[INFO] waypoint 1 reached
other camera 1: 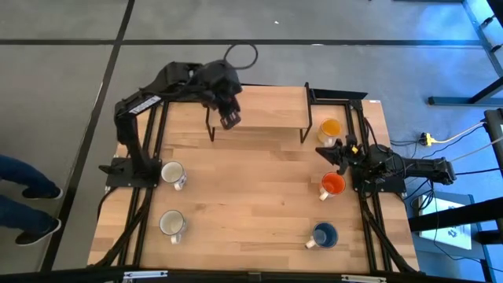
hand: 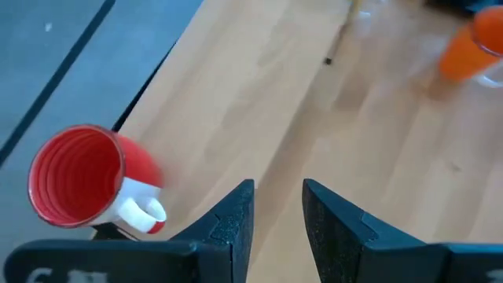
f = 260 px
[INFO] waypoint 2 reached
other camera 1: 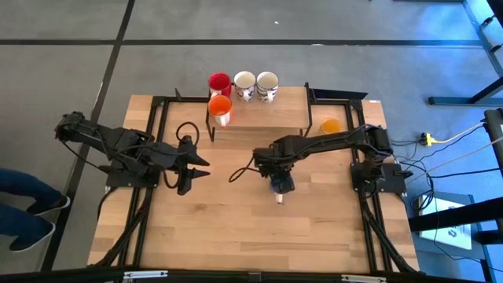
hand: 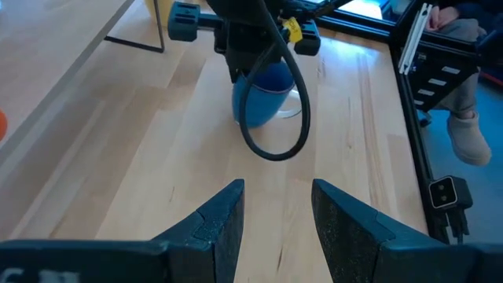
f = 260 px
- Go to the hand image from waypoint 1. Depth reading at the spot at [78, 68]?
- 1434 millimeters
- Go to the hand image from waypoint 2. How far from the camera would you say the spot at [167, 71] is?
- 482 millimeters
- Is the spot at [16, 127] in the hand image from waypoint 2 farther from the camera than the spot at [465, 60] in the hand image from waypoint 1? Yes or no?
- no
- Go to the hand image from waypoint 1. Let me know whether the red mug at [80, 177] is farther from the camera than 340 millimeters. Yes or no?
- no
